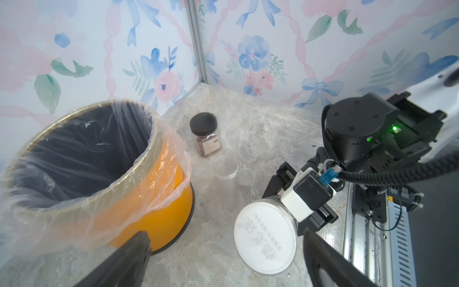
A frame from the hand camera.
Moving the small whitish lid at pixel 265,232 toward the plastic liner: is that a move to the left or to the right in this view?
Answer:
left
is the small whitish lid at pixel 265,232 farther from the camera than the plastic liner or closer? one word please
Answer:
closer
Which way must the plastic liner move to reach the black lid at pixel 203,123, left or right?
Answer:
right
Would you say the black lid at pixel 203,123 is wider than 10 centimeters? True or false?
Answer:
False.
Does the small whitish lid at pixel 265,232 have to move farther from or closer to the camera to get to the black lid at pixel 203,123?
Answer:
farther
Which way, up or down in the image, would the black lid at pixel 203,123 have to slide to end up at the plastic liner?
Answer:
down
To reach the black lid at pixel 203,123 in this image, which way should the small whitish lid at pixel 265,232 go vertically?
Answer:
up
